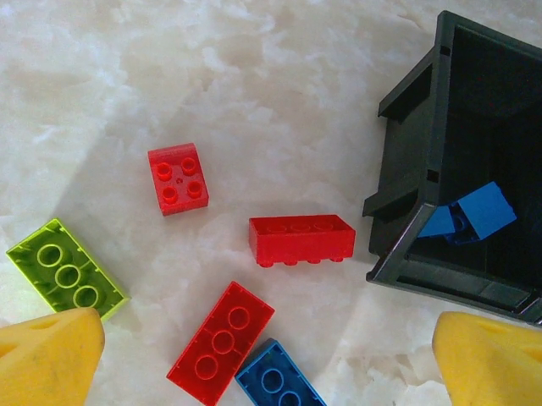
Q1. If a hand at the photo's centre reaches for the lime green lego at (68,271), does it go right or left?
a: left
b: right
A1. a

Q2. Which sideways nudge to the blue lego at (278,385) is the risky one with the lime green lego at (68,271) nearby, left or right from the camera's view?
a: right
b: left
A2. b

